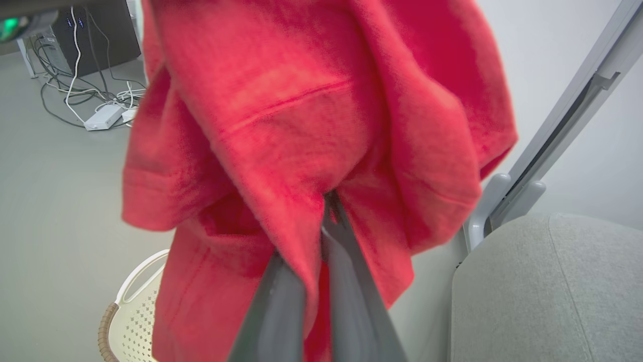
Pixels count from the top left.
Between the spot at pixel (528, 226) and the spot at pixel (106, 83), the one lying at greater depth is the spot at pixel (106, 83).
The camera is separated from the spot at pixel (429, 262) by 25.6 inches.
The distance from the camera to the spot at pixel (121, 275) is 21.3 inches.
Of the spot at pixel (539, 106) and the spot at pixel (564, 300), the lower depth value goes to the spot at pixel (564, 300).
